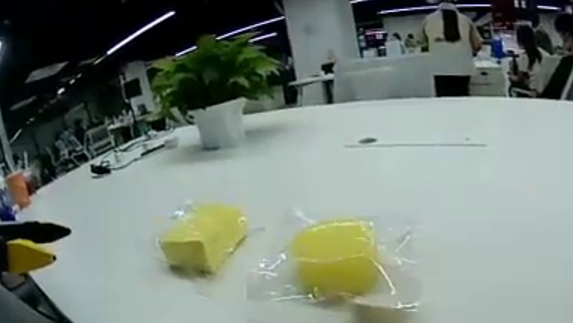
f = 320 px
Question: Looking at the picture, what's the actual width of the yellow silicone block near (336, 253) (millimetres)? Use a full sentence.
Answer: The yellow silicone block near (336, 253) has a width of 67 millimetres.

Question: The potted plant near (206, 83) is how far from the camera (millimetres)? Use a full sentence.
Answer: In this image, the depth of the potted plant near (206, 83) is roughly 737 millimetres.

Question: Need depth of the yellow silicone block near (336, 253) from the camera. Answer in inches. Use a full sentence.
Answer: The estimated depth of the yellow silicone block near (336, 253) from the camera is 10.0 inches.

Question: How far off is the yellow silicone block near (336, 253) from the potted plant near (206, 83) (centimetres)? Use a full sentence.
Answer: Measured point to point, the potted plant near (206, 83) and the yellow silicone block near (336, 253) are 67.3 centimetres apart.

